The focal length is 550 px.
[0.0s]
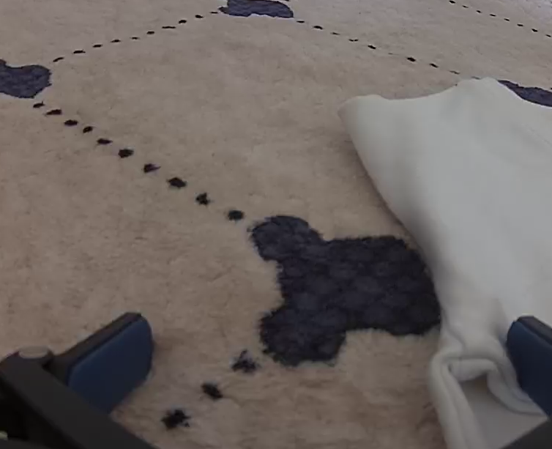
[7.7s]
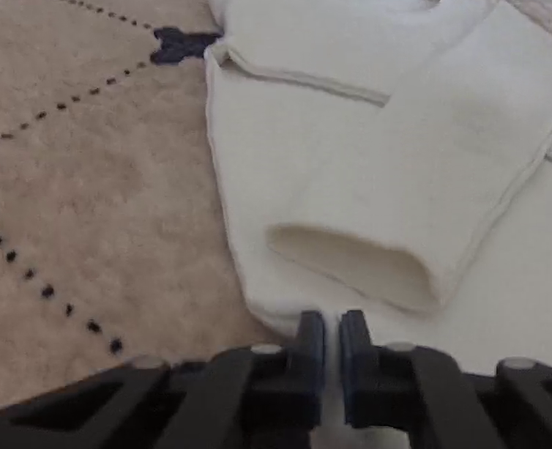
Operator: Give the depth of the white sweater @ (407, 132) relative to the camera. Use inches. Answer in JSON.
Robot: {"answer_in": 11.9}
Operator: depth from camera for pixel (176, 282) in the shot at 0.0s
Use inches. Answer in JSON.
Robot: {"answer_in": 6.4}
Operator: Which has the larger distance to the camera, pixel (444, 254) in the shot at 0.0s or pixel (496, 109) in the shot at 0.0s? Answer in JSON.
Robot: {"answer": "pixel (496, 109) in the shot at 0.0s"}
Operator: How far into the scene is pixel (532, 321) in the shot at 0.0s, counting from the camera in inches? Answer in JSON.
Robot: {"answer_in": 4.8}
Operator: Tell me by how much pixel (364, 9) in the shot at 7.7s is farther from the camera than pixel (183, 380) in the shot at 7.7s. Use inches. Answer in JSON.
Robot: {"answer_in": 13.5}
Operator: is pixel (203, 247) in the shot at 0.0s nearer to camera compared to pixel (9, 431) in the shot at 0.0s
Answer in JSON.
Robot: {"answer": false}
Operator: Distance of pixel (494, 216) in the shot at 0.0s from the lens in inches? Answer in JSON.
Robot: {"answer_in": 6.8}
